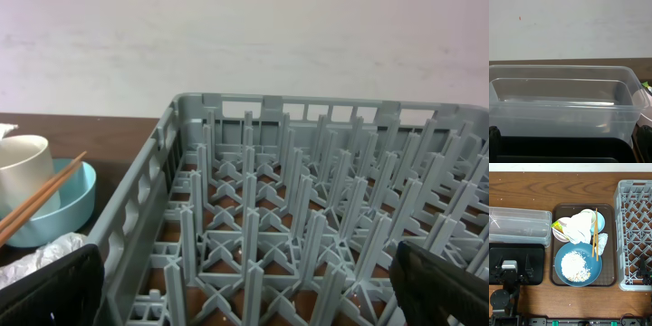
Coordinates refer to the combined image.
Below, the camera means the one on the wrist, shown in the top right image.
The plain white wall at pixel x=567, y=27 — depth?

536mm

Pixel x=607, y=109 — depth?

215mm

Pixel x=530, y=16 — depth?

516mm

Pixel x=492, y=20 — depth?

522mm

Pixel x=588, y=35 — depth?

550mm

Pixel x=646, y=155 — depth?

85mm

